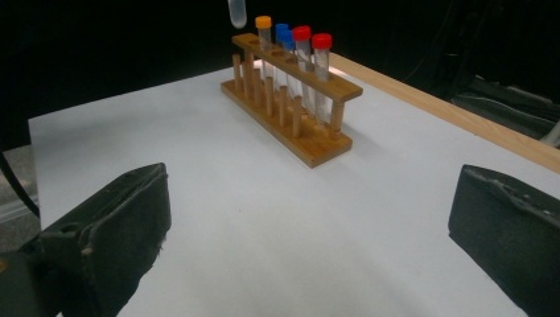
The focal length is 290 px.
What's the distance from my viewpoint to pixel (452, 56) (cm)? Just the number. 146.8
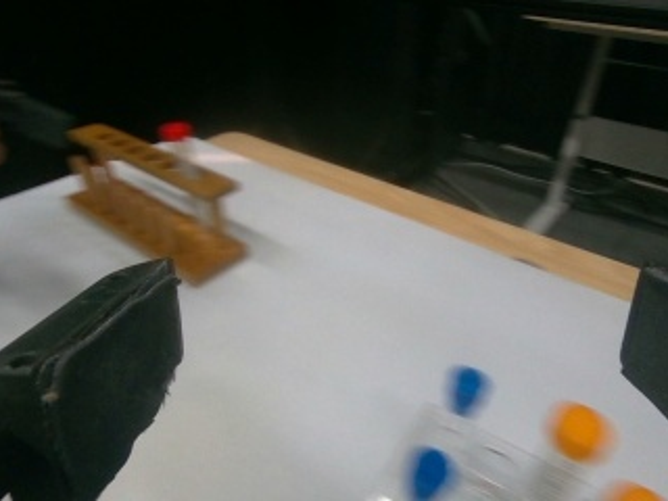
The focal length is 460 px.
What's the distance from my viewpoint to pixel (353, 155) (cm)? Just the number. 174.9
